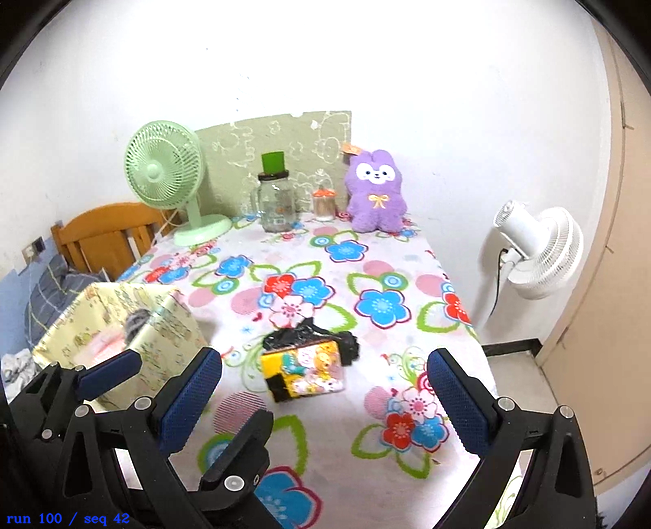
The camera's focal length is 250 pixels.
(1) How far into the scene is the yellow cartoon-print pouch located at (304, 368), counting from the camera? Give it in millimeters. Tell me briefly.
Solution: Roughly 223 mm.
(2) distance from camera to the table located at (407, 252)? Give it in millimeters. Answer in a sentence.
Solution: Its depth is about 466 mm.
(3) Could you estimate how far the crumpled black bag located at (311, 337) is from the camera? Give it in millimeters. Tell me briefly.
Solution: 249 mm.
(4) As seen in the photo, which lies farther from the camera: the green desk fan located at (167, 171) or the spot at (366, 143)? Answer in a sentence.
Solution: That's the spot at (366, 143).
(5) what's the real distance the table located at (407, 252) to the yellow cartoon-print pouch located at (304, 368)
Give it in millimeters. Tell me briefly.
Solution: Around 332 mm, point to point.
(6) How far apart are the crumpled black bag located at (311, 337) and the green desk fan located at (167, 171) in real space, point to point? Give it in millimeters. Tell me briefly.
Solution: 456 mm
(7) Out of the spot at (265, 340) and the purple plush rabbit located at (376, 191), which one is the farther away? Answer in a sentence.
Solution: The purple plush rabbit located at (376, 191) is the more distant one.
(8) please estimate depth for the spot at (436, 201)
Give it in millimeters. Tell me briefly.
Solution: Somewhere near 639 mm.
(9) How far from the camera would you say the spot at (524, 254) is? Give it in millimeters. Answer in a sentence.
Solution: The spot at (524, 254) sits about 514 mm away.
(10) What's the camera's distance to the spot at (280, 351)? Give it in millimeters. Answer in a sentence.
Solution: It's 225 mm away.
